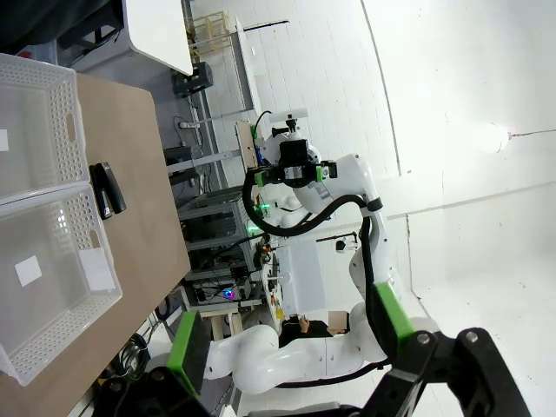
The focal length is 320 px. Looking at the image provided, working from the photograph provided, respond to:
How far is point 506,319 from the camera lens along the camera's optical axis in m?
2.81

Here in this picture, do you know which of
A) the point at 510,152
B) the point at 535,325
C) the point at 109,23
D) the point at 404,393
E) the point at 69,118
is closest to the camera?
the point at 404,393

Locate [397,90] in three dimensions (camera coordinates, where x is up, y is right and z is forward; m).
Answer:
(1.457, 1.414, 3.408)

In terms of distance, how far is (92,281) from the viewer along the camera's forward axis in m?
0.51

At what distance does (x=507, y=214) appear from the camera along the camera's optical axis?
3640 mm

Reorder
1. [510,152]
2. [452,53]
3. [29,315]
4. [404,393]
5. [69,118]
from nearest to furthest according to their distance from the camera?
[404,393]
[29,315]
[69,118]
[452,53]
[510,152]

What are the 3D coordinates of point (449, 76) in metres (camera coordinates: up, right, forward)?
(1.684, 2.100, 3.247)

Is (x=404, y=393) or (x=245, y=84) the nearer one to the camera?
(x=404, y=393)

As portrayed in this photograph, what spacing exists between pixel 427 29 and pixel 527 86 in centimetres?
162.9

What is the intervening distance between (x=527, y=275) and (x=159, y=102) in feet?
16.63

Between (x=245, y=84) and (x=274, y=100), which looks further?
(x=274, y=100)

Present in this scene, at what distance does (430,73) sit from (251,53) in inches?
86.34

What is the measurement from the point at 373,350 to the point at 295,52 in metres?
3.52

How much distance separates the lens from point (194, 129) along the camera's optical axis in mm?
3611

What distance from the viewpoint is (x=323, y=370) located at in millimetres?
788

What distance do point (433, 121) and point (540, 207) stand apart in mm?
2230

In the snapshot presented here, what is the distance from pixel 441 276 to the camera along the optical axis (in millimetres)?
4036

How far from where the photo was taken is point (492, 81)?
10.356 ft

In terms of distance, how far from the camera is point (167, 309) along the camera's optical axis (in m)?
2.36

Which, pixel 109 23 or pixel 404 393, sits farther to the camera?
pixel 109 23

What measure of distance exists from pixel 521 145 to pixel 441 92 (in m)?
1.43

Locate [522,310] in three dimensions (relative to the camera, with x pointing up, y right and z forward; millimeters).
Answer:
(-1159, 2881, 2814)

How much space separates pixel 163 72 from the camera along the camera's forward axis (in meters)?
2.98
